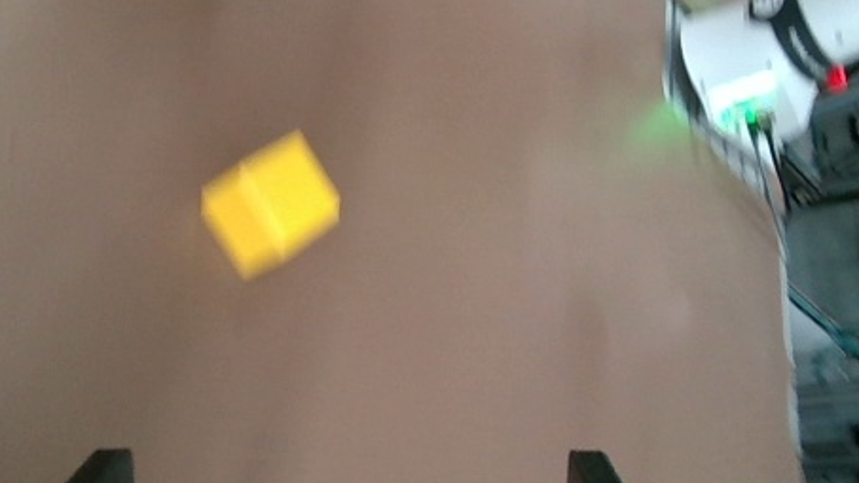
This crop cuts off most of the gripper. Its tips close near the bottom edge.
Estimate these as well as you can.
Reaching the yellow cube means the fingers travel 2.3 inches left, 1.3 inches up and 9.4 inches forward.
